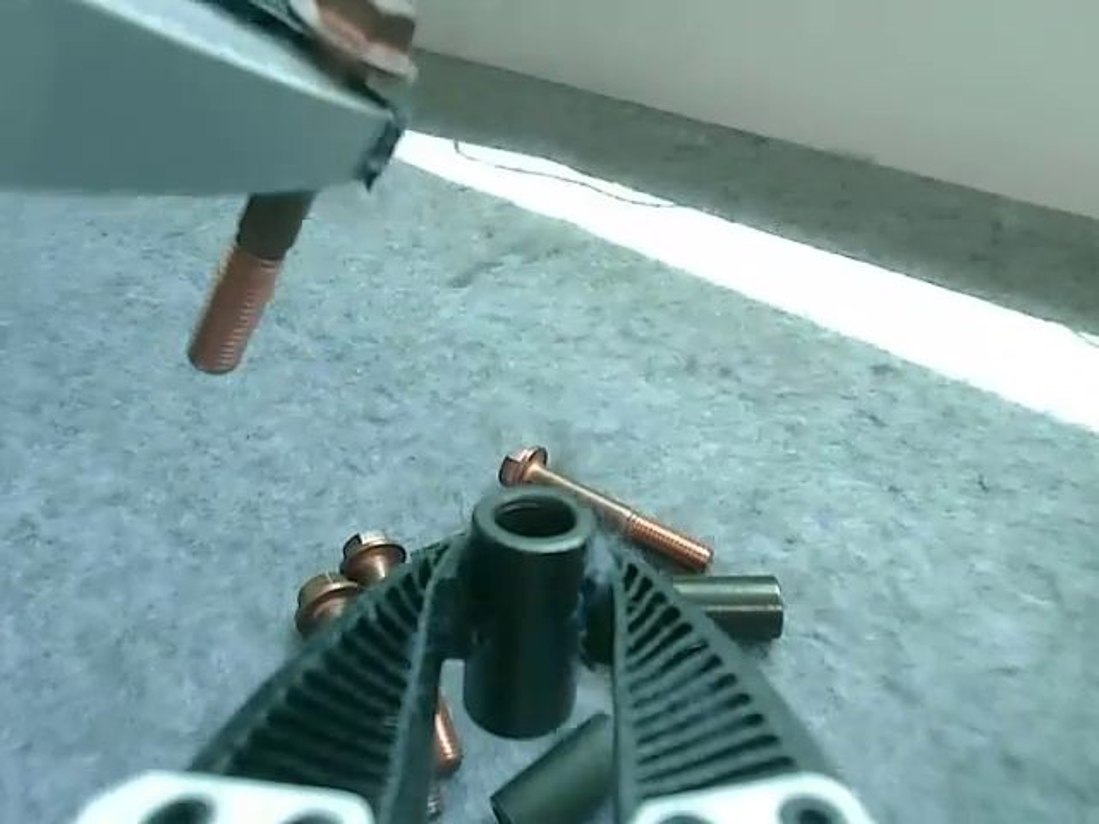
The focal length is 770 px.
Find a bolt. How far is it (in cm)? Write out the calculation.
Position in the image: (524, 467)
Endpoints: (506, 458), (712, 552)
Size in the image = √((712 - 506)² + (552 - 458)²) = 226 px
Physical size ≈ 7.4 cm
Depth = focal length × physical size / size in the image = 770 × 7.4 / 226 = 25.2 cm
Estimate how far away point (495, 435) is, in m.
0.290
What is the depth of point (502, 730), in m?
0.120
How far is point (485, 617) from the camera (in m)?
0.113
